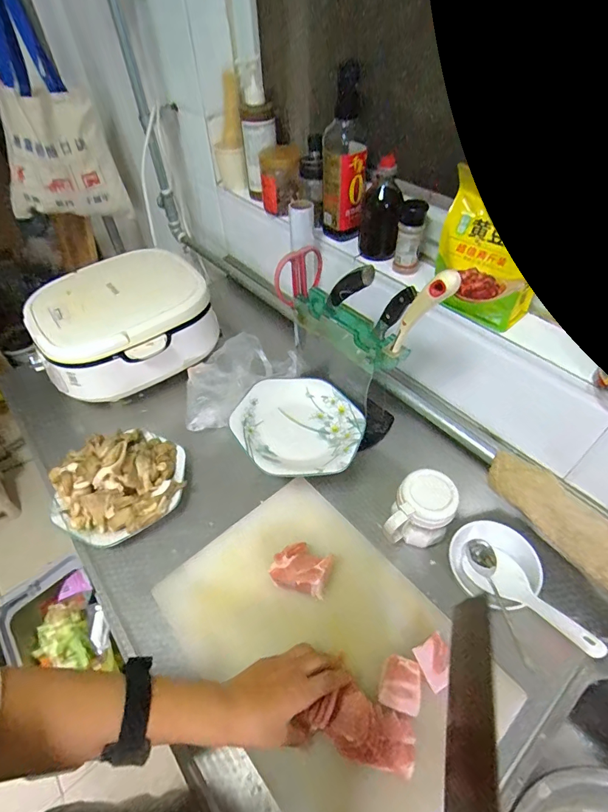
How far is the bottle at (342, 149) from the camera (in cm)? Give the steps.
Edges: (346, 60), (345, 240)
Physical size ≈ 29.3 cm
Apparent size = sqrt((346 - 345)^2 + (240 - 60)^2) = 180 px
Focal length ≈ 410 px
Distance = focal length * physical size / apparent size = 410 * 29.3 / 180 = 66.7 cm
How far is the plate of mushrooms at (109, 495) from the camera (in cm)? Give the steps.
Edges: (49, 480), (185, 480)
Physical size ≈ 21.3 cm
Apparent size = 185 - 49 = 136 px
Distance = focal length * physical size / apparent size = 410 * 21.3 / 136 = 64.2 cm
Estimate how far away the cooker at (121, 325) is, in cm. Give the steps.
Edges: (38, 357), (209, 288)
Physical size ≈ 36.5 cm
Apparent size = sqrt((209 - 38)^2 + (357 - 288)^2) = 184 px
Distance = focal length * physical size / apparent size = 410 * 36.5 / 184 = 81.3 cm
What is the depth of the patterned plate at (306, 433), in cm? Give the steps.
Edges: (229, 425), (366, 425)
Physical size ≈ 21.9 cm
Apparent size = 366 - 229 = 137 px
Distance = focal length * physical size / apparent size = 410 * 21.9 / 137 = 65.5 cm
